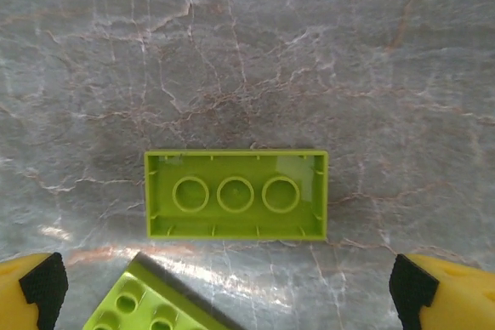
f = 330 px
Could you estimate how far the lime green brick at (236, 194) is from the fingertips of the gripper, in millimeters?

33 mm

